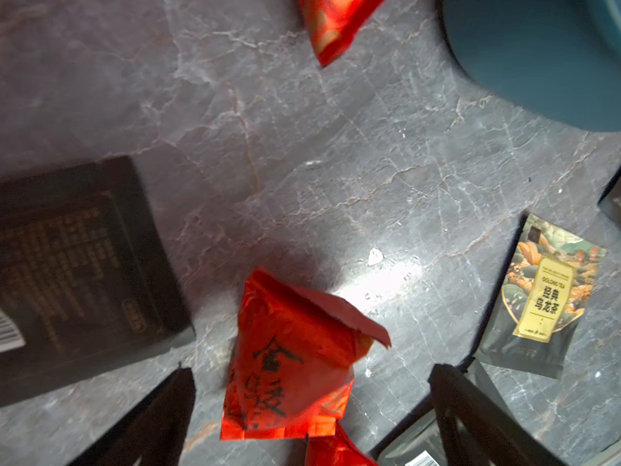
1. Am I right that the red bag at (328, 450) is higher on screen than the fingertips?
No.
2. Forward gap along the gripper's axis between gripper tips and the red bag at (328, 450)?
0.6 cm more.
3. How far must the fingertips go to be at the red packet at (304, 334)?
My estimate: 2.4 cm.
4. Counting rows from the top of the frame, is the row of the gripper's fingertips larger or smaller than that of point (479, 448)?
The row number is smaller for the gripper's fingertips.
